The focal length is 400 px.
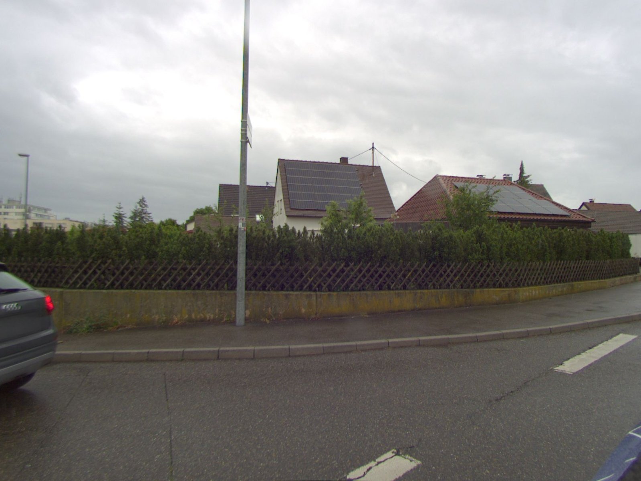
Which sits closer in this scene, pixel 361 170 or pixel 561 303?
pixel 561 303

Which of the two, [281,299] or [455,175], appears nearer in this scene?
[281,299]

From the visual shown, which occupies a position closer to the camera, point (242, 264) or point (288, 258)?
point (242, 264)

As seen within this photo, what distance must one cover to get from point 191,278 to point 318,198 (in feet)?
79.5

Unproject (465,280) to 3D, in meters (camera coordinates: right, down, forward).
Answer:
(3.38, 0.90, 9.25)

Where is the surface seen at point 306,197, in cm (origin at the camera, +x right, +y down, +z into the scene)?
(-110, -329, 3125)

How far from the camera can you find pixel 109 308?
778 cm

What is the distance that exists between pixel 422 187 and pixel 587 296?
45.0ft

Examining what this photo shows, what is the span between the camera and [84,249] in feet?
26.4

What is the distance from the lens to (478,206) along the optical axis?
45.0ft

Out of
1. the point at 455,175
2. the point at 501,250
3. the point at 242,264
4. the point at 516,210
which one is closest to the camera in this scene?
the point at 242,264

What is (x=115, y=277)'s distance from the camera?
786 centimetres

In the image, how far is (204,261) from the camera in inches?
309

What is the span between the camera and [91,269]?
790 centimetres

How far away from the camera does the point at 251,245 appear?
27.4 feet

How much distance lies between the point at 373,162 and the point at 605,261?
79.0 feet

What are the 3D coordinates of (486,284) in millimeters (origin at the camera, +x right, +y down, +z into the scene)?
(3823, 970, 9178)

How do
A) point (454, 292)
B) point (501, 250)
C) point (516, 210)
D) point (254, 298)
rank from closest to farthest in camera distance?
point (254, 298), point (454, 292), point (501, 250), point (516, 210)

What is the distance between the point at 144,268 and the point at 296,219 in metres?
22.6

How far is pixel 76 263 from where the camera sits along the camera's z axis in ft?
26.4

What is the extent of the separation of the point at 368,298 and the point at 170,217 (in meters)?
35.8

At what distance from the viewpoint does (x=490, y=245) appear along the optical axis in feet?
31.3

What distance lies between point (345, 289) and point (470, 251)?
3.27 metres
